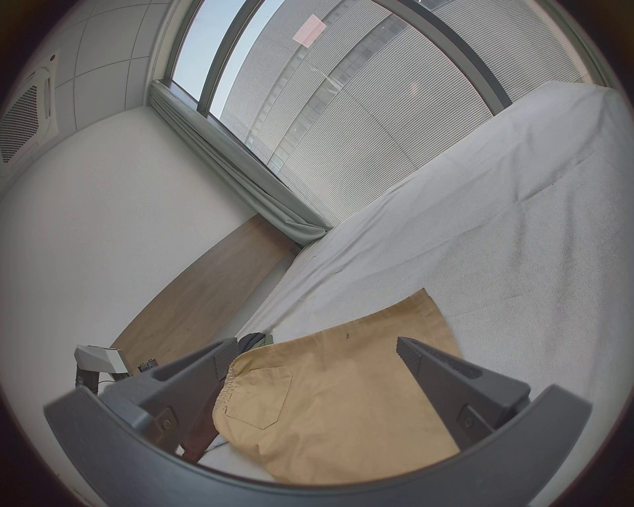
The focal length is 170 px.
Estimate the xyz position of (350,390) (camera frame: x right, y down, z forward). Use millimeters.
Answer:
(43, 171, 177)

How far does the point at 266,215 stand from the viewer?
3.977 ft

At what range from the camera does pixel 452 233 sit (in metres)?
0.254

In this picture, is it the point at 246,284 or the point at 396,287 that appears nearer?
the point at 396,287

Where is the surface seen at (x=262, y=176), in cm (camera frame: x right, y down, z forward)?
(-37.0, -53.9, 110.3)

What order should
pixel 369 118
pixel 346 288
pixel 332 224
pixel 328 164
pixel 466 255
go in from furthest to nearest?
1. pixel 332 224
2. pixel 328 164
3. pixel 369 118
4. pixel 346 288
5. pixel 466 255

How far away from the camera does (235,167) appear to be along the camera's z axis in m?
1.112

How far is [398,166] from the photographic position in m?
0.845

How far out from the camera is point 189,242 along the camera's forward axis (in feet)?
3.110

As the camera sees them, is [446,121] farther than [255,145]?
No

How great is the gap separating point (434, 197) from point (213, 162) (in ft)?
4.789

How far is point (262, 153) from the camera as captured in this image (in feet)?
3.868

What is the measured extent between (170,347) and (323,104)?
1578 mm

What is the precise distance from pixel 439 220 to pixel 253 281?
104.6 centimetres

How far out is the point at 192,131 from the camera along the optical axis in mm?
1021

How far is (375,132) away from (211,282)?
127.7cm

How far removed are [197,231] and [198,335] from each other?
2.171 feet

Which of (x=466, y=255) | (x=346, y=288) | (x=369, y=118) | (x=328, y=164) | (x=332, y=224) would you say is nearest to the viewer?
(x=466, y=255)

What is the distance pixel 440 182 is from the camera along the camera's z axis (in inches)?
16.83

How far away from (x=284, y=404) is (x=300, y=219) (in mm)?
1104

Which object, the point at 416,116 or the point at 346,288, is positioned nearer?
the point at 346,288

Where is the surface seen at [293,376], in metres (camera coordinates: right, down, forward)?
(-0.040, 0.218, 0.265)

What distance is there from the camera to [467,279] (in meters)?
0.174
